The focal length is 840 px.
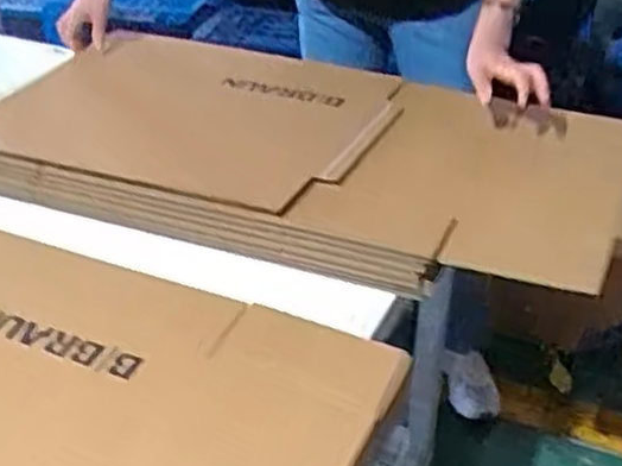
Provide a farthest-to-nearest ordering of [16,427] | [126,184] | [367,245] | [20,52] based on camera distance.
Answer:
[20,52] → [126,184] → [367,245] → [16,427]

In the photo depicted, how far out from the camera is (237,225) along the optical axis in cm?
110.9

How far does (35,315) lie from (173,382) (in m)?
0.19

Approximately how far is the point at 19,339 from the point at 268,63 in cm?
67.4

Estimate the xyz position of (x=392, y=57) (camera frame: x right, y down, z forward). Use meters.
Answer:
(0.142, -0.306, 1.487)

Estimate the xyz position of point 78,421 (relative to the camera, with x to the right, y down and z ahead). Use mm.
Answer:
(-227, 184, 817)

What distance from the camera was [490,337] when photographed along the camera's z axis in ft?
6.38

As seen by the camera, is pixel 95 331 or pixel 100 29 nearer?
pixel 95 331

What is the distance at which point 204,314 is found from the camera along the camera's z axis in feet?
3.03

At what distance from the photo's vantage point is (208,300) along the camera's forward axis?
0.94m

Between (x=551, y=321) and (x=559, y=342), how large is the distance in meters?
0.05

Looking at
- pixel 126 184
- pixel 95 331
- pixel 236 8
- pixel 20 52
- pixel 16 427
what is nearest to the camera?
pixel 16 427

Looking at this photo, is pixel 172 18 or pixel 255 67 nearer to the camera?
pixel 255 67

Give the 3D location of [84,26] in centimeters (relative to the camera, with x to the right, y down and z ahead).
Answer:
(-40.2, -36.5, 151.0)

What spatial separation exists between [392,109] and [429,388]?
0.56 meters

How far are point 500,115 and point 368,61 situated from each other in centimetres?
31.8

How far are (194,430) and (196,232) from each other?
388 mm

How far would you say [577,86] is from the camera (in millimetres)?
2405

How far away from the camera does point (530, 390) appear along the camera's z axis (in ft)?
6.28

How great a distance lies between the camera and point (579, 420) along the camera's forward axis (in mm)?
1869

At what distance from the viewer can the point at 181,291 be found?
3.133 feet

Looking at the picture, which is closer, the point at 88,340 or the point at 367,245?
the point at 88,340

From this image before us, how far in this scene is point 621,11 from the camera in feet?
7.30
